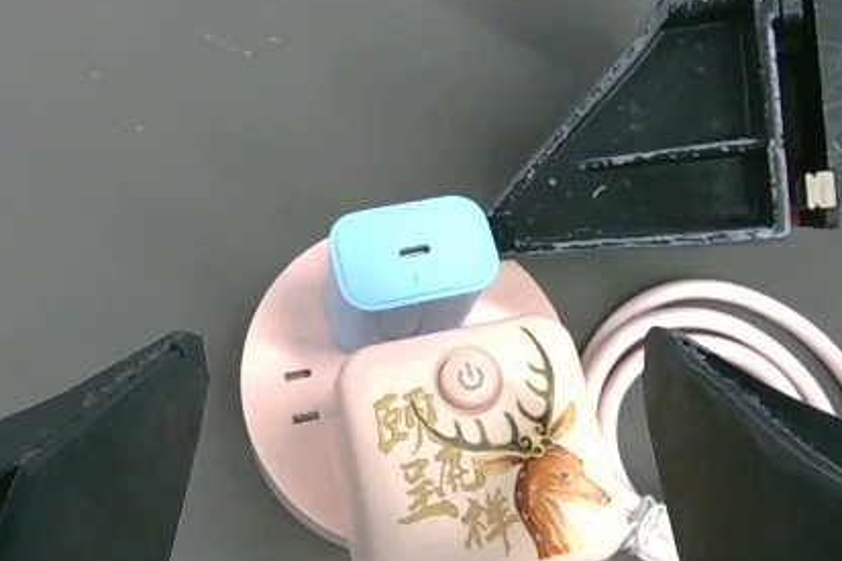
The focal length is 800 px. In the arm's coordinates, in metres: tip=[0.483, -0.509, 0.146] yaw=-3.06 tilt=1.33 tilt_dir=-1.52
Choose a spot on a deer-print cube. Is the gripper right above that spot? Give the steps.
Deer-print cube: at (471, 449)
Spot straight below the gripper: (409, 385)
Error right in the picture ≈ 0.013 m
Error up in the picture ≈ -0.013 m
Picture right, in the arm's axes = (cos(yaw), sin(yaw)) = (cos(-3.06), sin(-3.06)) = (-0.997, -0.082)
Picture up, in the arm's axes = (-sin(yaw), cos(yaw)) = (0.082, -0.997)
Move = error right × picture right + error up × picture up = 0.013 × (-0.997, -0.082) + (-0.013) × (0.082, -0.997) = (-0.014, 0.012) m
Goal = tip + move = (0.483, -0.509) + (-0.014, 0.012) = (0.469, -0.497) m
Distance to move = √((-0.014)² + 0.012²) = 0.018 m
Lined up (within 0.02 m)? 0.018 < 0.02, so yes
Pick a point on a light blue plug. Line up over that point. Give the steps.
Light blue plug: at (412, 266)
Spot straight below the gripper: (409, 385)
Error right in the picture ≈ 0.002 m
Error up in the picture ≈ 0.034 m
Picture right, in the arm's axes = (cos(yaw), sin(yaw)) = (cos(-3.06), sin(-3.06)) = (-0.997, -0.082)
Picture up, in the arm's axes = (-sin(yaw), cos(yaw)) = (0.082, -0.997)
Move = error right × picture right + error up × picture up = 0.002 × (-0.997, -0.082) + 0.034 × (0.082, -0.997) = (0.001, -0.034) m
Goal = tip + move = (0.483, -0.509) + (0.001, -0.034) = (0.484, -0.543) m
Distance to move = √(0.001² + (-0.034)²) = 0.034 m
Lined up before the move (within 0.02 m)? 0.034 ≥ 0.02, so no
